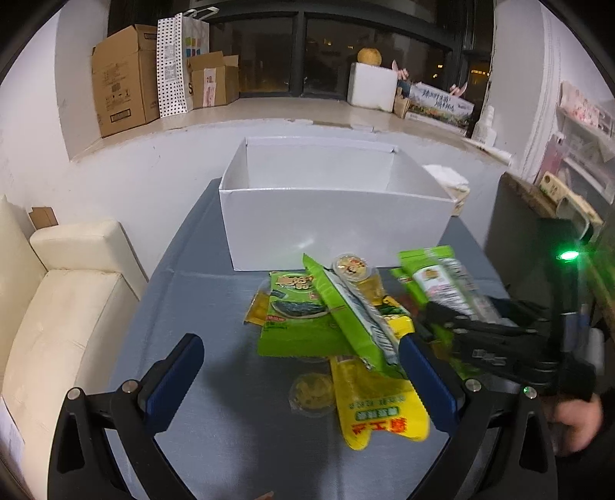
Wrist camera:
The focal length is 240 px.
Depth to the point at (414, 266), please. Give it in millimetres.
224mm.

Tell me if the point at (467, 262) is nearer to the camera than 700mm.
Yes.

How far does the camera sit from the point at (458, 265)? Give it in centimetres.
22.5cm.

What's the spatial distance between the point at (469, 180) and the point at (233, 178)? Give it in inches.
25.1in.

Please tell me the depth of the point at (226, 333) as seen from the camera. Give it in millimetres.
241mm.

